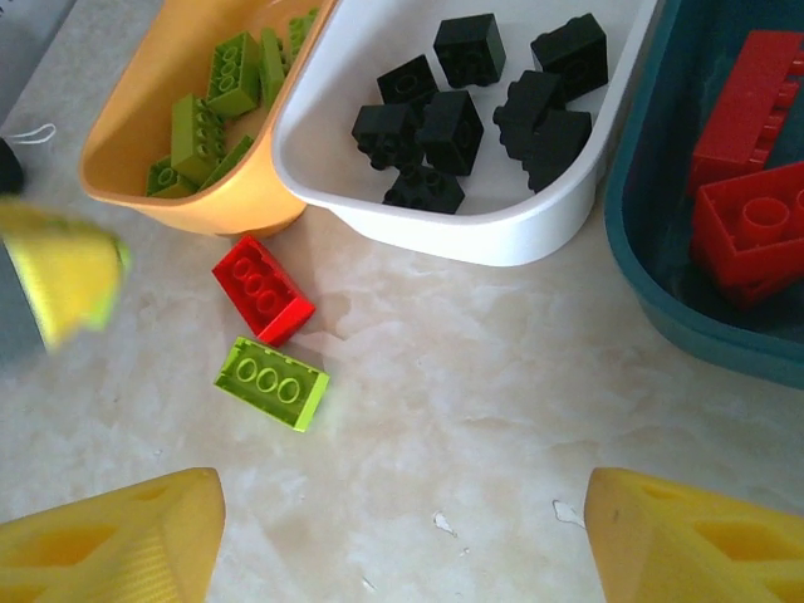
(1) If the wrist camera were remounted upside down, on which side of the gripper would the red lego at pixel (261, 289) show up in its photos, right or left?
Solution: right
(2) If objects in the photo were listed from top to bottom, which of the loose lime lego at pixel (271, 383) or the red lego at pixel (261, 289) would come earlier?
Solution: the red lego
